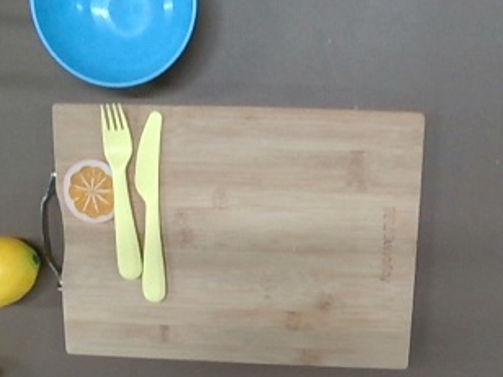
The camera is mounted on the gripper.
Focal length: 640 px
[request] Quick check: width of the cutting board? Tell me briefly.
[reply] My estimate is 0.323 m.
